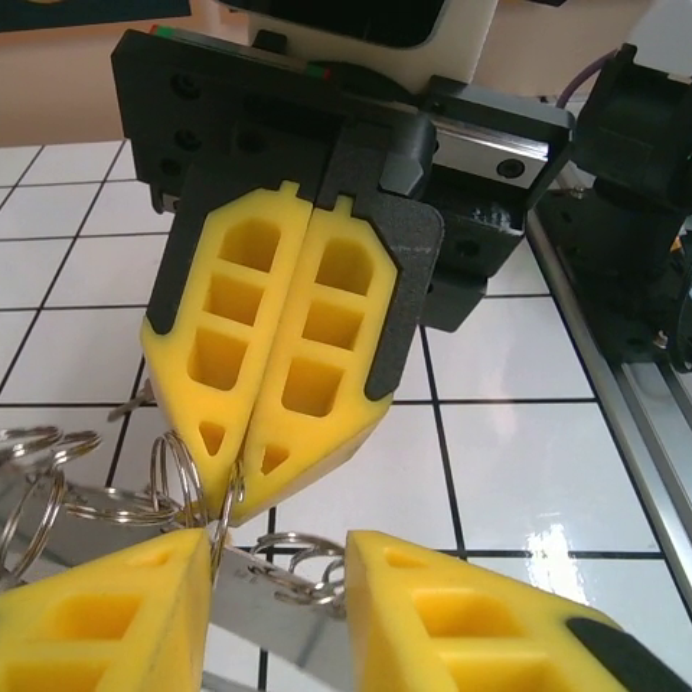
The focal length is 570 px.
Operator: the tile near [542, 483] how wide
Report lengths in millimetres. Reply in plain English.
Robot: 95 mm or so.
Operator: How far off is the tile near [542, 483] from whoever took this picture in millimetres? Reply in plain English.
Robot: Its depth is about 318 mm.
